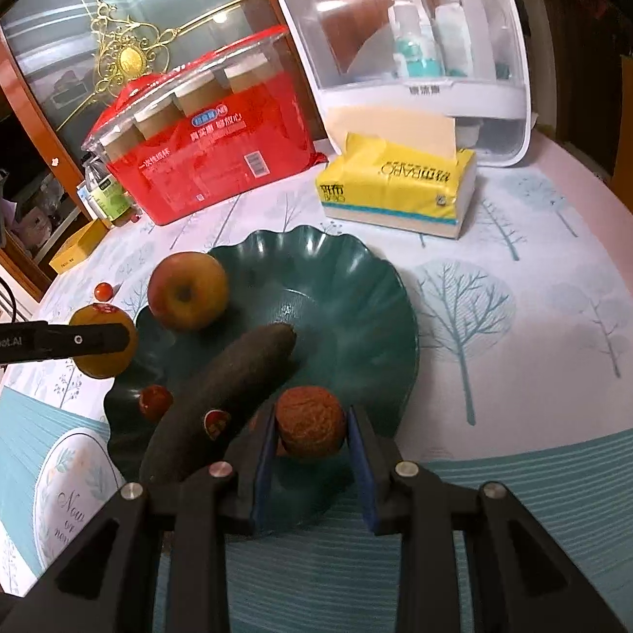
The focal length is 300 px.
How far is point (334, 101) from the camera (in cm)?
24.6
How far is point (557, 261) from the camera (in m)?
0.176
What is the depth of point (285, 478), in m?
0.137
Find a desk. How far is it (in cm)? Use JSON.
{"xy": [554, 341], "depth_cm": 14.7}
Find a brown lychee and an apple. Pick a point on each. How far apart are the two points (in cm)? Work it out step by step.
Brown lychee: pixel (309, 421), depth ≈ 10.7 cm
Apple: pixel (188, 291), depth ≈ 20.3 cm
Offset across the image ≈ 11.0 cm
Depth offset = 20.3 - 10.7 = 9.6 cm
Distance = √(offset across the image² + depth offset²) = √(11.0² + 9.6²) = 14.6 cm
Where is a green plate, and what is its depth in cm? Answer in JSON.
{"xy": [360, 273], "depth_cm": 20.4}
